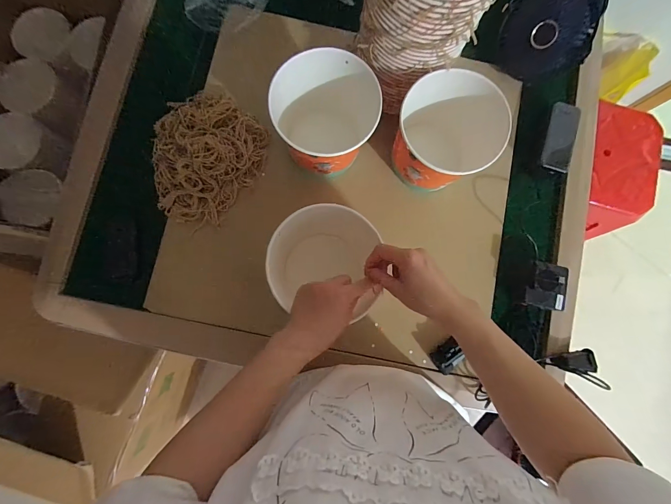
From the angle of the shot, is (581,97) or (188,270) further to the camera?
(581,97)

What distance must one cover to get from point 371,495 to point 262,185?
18.78 inches

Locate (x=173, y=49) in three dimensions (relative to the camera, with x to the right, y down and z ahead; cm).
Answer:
(-30.9, -38.6, 59.3)

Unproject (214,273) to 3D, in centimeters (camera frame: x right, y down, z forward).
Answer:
(-20.8, 3.7, 53.2)

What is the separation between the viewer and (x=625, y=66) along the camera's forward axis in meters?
0.901

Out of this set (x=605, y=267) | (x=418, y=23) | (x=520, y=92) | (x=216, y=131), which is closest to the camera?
(x=418, y=23)

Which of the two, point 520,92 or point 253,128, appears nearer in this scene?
point 253,128

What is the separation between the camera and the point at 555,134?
56.0 cm

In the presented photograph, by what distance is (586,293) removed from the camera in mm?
1662

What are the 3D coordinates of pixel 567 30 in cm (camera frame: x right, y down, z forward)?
(39.7, -38.0, 53.4)

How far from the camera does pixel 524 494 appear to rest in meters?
0.218

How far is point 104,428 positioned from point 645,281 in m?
2.198

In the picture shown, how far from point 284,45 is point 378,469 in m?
0.662

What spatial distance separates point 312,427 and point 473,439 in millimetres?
146

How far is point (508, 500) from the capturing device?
0.212m

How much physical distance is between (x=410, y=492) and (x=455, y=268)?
418 mm

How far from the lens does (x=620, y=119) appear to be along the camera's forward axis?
0.815 metres

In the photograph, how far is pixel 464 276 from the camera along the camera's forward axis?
0.568 metres

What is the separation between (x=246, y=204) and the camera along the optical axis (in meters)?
0.549

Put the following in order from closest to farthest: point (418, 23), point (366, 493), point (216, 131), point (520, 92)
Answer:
point (366, 493) < point (418, 23) < point (216, 131) < point (520, 92)

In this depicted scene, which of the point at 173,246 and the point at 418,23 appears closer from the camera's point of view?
the point at 418,23

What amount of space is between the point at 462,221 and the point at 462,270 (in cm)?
9.0

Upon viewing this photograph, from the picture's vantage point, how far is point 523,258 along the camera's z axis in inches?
21.29
